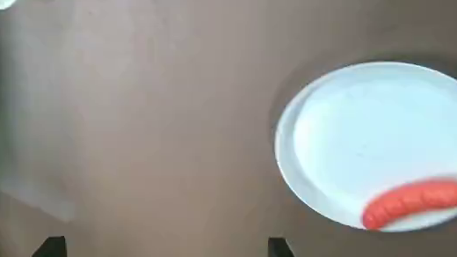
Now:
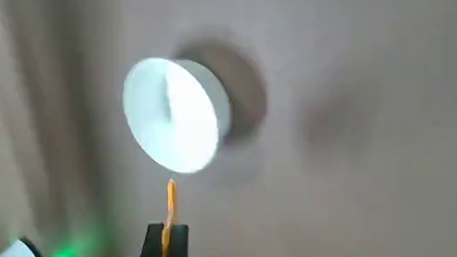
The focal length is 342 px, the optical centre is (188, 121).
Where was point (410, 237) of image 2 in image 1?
[172, 53]
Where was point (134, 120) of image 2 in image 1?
out of view
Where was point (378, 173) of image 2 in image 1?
[150, 2]
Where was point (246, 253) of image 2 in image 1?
[69, 97]
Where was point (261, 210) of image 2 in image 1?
[76, 51]
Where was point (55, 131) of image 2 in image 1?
out of view
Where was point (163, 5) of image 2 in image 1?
out of view
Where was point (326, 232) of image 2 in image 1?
[122, 62]
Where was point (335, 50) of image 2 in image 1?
out of view
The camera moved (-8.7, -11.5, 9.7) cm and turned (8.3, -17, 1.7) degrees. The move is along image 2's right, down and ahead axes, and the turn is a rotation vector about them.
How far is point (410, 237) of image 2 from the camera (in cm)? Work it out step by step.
In image 1: (172, 53)
Lens distortion: small
With the camera's turn undone = (172, 53) rotated by (-8.3, 17, -1.7) degrees = (273, 101)
Disparity in x = 273 − 410 = -137 px
Pixels from centre = 273 − 188 = 85 px
Depth = (focal length × move right − pixels from centre × move ahead) / disparity = (342 × (-8.7) − 85 × 9.7) / (-137) = (-2975.4 − 824.5) / (-137) = -3799.9 / (-137) = 27.7 cm
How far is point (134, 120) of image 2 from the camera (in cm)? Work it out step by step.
In image 1: out of view, so can't triangulate
Depth ≈ 37.3 cm
